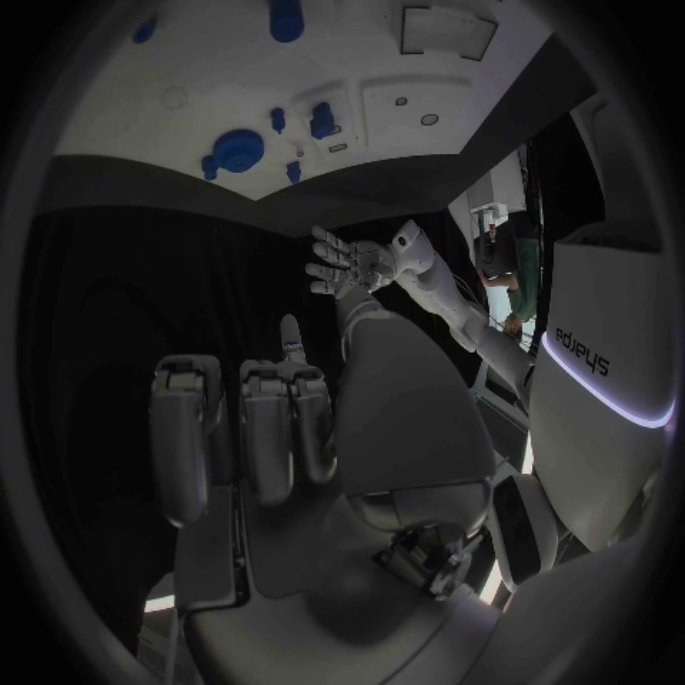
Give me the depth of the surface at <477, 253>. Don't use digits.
One hundred forty centimetres
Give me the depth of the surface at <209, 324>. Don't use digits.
Sixty-six centimetres
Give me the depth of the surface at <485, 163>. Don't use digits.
Twenty-four centimetres
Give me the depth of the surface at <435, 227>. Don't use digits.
One hundred twenty-six centimetres
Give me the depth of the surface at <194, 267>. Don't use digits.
Fifty-six centimetres
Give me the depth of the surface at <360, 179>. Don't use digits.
Thirty-four centimetres
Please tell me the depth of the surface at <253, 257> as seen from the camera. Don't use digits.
Eighty-two centimetres
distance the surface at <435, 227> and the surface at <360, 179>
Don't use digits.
One hundred twenty-four centimetres
